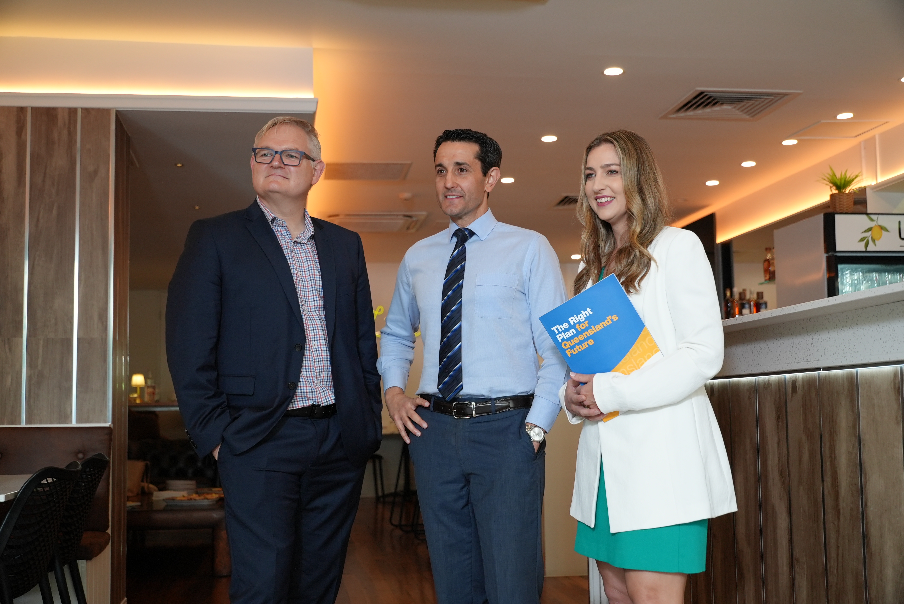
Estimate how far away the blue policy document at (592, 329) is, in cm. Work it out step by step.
Edges: (579, 292), (630, 373)
Physical span ≈ 22.8 cm
Apparent span = √((630 − 579)² + (373 − 292)²) = 96 px
Focal length ≈ 1050 px
Distance from the camera = focal length × physical span / apparent span = 1050 × 22.8 / 96 = 249.4 cm
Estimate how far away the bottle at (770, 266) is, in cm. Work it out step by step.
Edges: (769, 247), (769, 281)
Physical span ≈ 28.4 cm
Apparent span = 281 − 247 = 34 px
Distance from the camera = focal length × physical span / apparent span = 1050 × 28.4 / 34 = 877.1 cm
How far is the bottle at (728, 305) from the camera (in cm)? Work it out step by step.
Edges: (729, 287), (728, 318)
Physical span ≈ 26.2 cm
Apparent span = √((729 − 728)² + (318 − 287)²) = 31 px
Distance from the camera = focal length × physical span / apparent span = 1050 × 26.2 / 31 = 887.4 cm
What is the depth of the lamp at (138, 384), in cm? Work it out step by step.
Edges: (138, 373), (137, 402)
Physical span ≈ 27.0 cm
Apparent span = √((138 − 137)² + (402 − 373)²) = 29 px
Distance from the camera = focal length × physical span / apparent span = 1050 × 27.0 / 29 = 977.6 cm
